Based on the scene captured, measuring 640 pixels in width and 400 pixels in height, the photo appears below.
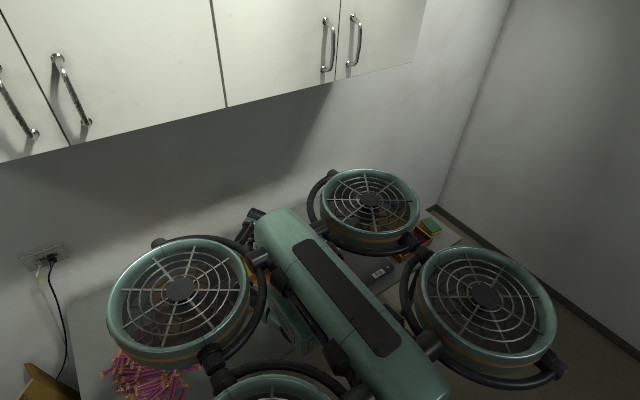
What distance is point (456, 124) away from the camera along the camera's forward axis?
7.539 ft

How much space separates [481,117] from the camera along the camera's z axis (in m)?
2.252

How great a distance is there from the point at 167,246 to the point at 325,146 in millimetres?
1084

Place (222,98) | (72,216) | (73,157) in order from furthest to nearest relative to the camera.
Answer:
(72,216) → (73,157) → (222,98)

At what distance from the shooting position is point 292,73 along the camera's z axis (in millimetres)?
930

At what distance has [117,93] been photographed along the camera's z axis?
70.9 cm

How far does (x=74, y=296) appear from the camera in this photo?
1311 millimetres

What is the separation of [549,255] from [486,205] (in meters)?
0.501

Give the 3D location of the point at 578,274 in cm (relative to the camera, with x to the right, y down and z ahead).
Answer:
(160.4, 46.2, 209.7)

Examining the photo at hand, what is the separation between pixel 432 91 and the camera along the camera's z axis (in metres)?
1.921

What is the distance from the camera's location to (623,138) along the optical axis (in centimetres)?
167.5

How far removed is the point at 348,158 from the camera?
1.820 metres

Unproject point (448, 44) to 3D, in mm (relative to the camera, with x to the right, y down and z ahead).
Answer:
(672, -813, 1767)

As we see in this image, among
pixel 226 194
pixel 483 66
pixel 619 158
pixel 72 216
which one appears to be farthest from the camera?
pixel 483 66

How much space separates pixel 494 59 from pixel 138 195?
2.079 meters

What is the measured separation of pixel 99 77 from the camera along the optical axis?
2.213ft

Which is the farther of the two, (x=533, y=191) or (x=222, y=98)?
(x=533, y=191)

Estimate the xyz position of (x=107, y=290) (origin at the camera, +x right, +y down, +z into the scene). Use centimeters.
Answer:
(-84.6, 36.0, 134.5)

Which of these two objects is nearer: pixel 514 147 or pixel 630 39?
pixel 630 39

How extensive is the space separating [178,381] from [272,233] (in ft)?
2.454

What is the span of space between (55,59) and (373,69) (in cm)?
83.3

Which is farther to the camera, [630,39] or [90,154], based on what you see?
[630,39]

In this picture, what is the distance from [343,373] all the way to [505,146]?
2106mm
